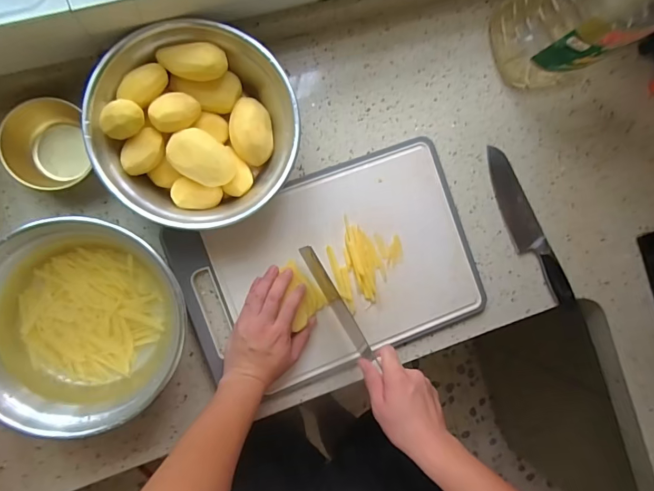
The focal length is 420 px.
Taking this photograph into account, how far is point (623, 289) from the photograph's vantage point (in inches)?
27.53

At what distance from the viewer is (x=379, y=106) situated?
63.7 cm

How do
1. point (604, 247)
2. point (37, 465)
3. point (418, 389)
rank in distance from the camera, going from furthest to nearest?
point (604, 247)
point (37, 465)
point (418, 389)

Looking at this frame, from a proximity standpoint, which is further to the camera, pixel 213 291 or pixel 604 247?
pixel 604 247

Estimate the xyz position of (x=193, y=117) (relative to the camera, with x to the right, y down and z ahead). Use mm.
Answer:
(-172, -164, 527)

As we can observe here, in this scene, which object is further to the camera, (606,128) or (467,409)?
(467,409)

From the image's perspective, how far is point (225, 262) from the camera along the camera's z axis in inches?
23.42

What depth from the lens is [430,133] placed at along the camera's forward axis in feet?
2.130

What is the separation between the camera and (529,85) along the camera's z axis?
673 millimetres

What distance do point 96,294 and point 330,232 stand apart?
0.326 m

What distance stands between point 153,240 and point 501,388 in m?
1.309

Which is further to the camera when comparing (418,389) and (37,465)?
(37,465)

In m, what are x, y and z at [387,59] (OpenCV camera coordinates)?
(0.093, -0.287, 0.638)

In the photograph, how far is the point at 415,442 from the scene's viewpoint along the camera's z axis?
1.569 ft

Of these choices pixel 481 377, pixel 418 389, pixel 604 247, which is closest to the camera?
pixel 418 389

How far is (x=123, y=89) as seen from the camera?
1.649 ft

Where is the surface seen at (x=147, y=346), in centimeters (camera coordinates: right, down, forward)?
(-24.4, 13.7, 56.2)

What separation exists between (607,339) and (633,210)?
0.222m

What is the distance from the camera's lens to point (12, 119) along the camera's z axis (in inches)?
19.94

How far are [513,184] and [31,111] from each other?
2.271 feet

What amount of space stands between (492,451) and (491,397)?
0.188 meters

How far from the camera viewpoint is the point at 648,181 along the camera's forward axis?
0.712 m

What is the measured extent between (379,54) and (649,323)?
62.4 centimetres
